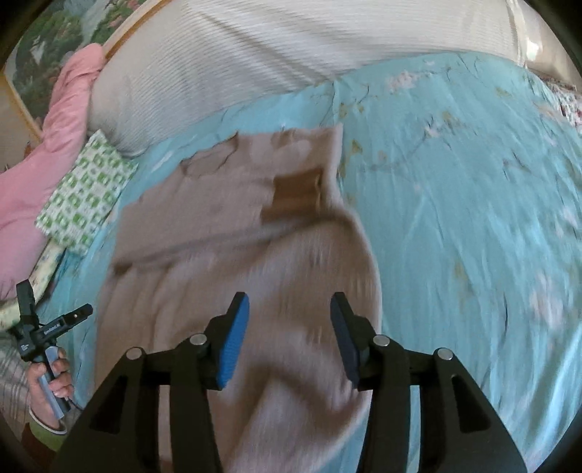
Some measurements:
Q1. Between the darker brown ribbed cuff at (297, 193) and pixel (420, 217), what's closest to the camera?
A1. pixel (420, 217)

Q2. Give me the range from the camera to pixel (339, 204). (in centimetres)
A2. 21.5 cm

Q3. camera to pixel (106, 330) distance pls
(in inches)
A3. 10.4 in

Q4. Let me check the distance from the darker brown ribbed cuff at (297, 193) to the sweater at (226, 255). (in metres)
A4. 0.109 m

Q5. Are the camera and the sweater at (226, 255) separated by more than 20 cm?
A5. yes

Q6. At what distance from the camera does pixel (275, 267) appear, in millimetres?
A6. 218 mm

